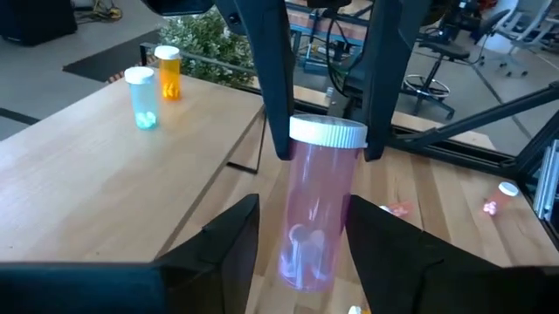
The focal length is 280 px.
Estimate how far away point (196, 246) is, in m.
0.07
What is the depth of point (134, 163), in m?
0.27
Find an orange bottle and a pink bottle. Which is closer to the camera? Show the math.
Orange bottle: pixel (168, 52), depth ≈ 32.9 cm
Pink bottle: pixel (507, 191), depth ≈ 48.2 cm
Depths: 32.9 < 48.2
Closer: orange bottle
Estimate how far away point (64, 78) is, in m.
2.26
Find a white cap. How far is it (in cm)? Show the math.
Position in the image: (327, 131)
Edge pixels: (290, 126), (365, 136)
Apparent size = √((365 − 290)² + (136 − 126)²) = 76 px
Physical size ≈ 2.5 cm
Depth = focal length × physical size ÷ apparent size = 280 × 2.5 ÷ 76 = 9.2 cm
